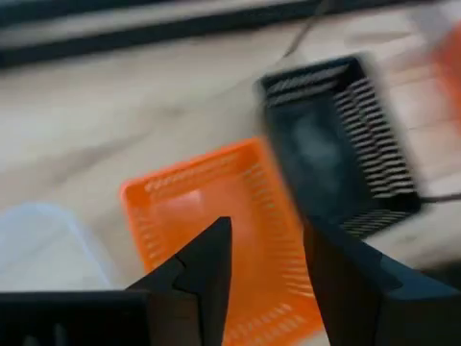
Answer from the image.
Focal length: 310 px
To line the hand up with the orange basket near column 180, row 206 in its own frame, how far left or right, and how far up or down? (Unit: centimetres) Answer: left by 6.9 cm / down by 7.8 cm
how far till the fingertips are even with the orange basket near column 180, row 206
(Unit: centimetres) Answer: 18.4 cm
